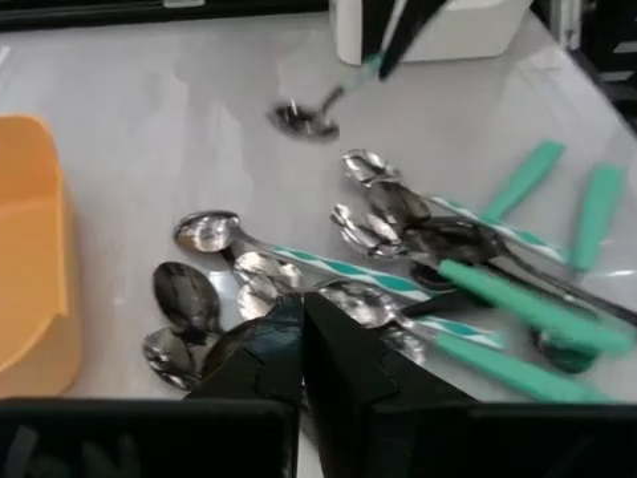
[request] If you covered the half of the photo that does show the striped teal-and-white handle located at 527,239, which half would stay visible, right or left?
[reply] left
[request] Which side edge of the frame is the striped teal-and-white handle located at 527,239 farthest from: right or left?
[reply] left
[request] When laying out callouts, which side of the thick teal-green handle located at 548,316, left or right, is nearer the gripper?
[reply] left
[request] Which sideways error, left or right from the camera's view, does the gripper have when the teal handle located at 534,170 is the reference?
[reply] left
